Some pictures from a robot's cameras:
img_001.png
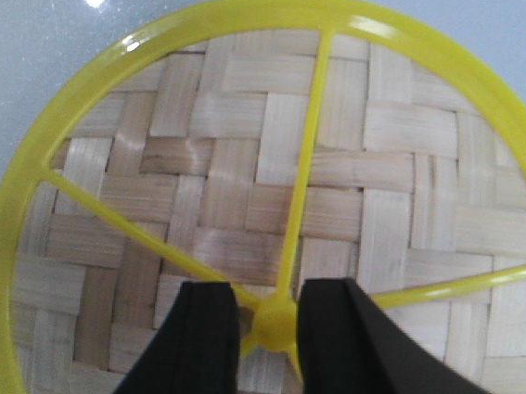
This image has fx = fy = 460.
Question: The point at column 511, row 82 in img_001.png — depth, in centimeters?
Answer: 18.5 centimetres

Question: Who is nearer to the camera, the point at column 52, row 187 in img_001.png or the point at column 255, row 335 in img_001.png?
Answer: the point at column 255, row 335 in img_001.png

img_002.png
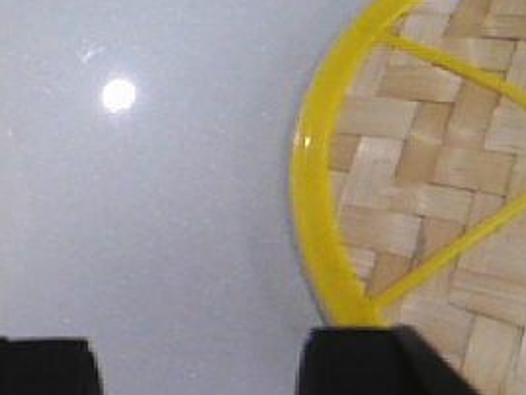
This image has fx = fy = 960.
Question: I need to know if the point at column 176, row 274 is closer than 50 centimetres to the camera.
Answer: yes

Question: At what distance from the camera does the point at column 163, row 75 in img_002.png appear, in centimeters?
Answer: 41.6 centimetres

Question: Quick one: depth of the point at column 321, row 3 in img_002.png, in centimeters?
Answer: 42.8 centimetres

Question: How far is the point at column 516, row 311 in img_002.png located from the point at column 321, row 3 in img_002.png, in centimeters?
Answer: 16.5 centimetres

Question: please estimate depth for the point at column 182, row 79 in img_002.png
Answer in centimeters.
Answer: 41.5 centimetres

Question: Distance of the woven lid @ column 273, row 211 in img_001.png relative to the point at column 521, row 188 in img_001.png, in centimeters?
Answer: 8.6 centimetres

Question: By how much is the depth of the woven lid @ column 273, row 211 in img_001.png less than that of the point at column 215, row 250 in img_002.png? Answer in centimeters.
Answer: 23.6 centimetres

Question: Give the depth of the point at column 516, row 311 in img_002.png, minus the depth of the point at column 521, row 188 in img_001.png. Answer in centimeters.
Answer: 17.9 centimetres

